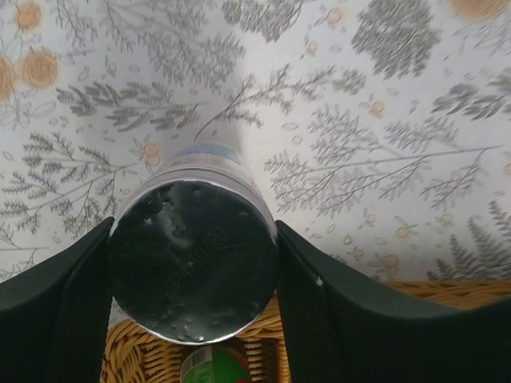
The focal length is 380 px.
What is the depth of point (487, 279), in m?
0.285
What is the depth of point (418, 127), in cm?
27.2
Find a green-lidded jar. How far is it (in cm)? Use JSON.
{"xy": [214, 365], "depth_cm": 26.0}
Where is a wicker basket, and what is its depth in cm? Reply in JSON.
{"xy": [142, 358], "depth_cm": 29.9}
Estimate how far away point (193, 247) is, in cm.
11.9
